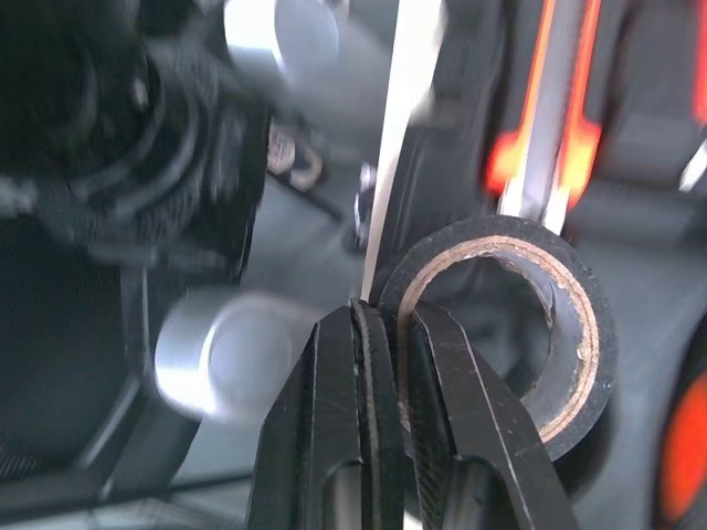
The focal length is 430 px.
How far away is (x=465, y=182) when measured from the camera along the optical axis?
4.68 inches

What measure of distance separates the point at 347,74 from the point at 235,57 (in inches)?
3.58

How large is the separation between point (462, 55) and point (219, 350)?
0.705ft

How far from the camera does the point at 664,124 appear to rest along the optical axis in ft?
0.354

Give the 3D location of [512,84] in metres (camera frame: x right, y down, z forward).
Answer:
(0.044, -0.052, 0.121)

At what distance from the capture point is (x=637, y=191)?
4.25 inches

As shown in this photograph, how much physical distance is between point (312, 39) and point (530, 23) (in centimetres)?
25.4

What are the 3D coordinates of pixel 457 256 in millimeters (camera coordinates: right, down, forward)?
(22, -2, 92)

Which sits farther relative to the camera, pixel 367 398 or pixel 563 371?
pixel 563 371

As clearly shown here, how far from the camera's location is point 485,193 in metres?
0.117

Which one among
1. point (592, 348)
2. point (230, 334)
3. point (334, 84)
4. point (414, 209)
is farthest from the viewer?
point (334, 84)

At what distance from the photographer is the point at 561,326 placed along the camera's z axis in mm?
96

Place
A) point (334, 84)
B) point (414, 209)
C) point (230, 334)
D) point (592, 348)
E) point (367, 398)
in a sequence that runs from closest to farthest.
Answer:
point (367, 398) → point (592, 348) → point (414, 209) → point (230, 334) → point (334, 84)

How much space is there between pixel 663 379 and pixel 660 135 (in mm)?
61

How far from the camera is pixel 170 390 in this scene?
0.274 meters

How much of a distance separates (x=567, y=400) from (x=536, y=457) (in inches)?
1.49

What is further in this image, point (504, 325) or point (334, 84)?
point (334, 84)

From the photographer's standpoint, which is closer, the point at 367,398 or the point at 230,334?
the point at 367,398

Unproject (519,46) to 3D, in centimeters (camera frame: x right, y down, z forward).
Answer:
(4.7, -6.3, 12.3)

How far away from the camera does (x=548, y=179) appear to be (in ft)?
0.378

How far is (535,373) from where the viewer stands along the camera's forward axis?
10.2cm

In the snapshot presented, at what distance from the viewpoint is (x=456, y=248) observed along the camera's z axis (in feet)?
0.300
